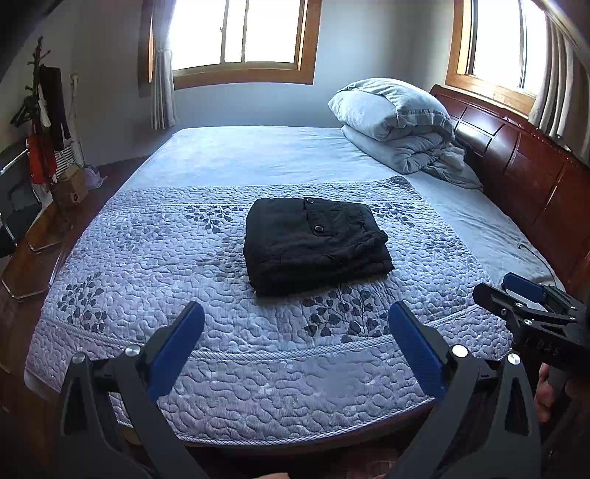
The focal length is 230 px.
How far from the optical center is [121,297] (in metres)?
0.387

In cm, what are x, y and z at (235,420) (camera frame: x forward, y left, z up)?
(26.2, 9.2, -26.2)

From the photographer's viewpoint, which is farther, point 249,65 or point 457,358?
point 249,65

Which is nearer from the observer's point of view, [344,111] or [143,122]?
[344,111]

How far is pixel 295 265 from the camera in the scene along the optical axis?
1.381 feet

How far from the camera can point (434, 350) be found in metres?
0.074

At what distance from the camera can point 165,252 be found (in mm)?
511

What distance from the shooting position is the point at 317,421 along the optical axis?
0.275m

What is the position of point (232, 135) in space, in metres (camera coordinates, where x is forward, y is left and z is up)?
(1.275, 0.403, 0.708)

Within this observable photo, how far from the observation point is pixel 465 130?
47.82 inches

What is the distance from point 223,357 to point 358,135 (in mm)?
1346

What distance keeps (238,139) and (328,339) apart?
1236 millimetres

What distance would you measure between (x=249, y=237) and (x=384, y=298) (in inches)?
12.54

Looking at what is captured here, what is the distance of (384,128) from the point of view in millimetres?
1017

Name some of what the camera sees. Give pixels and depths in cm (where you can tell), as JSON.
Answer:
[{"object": "folded grey duvet", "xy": [402, 125], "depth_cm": 98.0}, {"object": "quilted lavender bedspread", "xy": [148, 258], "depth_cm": 48.6}, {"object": "dark wooden headboard", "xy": [531, 162]}, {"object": "black pants", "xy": [317, 245], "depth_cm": 45.6}]

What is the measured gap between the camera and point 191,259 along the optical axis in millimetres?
503

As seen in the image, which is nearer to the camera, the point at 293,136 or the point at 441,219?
the point at 441,219

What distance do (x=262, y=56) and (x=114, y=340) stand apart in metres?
2.250
